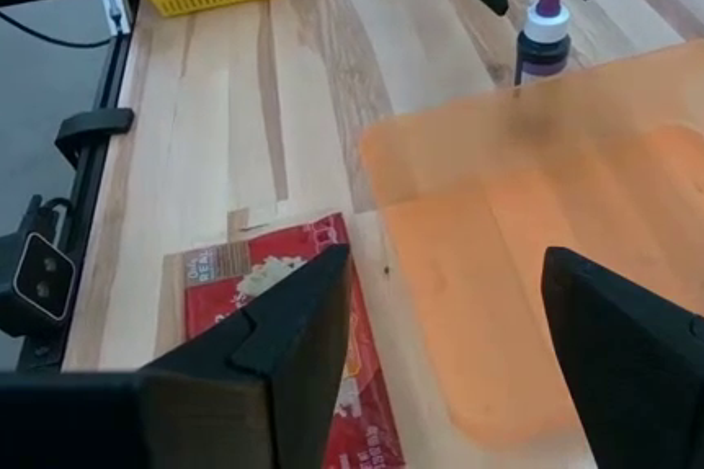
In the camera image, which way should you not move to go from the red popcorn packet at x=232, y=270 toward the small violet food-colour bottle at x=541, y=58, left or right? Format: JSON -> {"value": "left"}
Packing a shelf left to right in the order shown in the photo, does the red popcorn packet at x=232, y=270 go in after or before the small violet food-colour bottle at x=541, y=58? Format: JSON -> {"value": "before"}
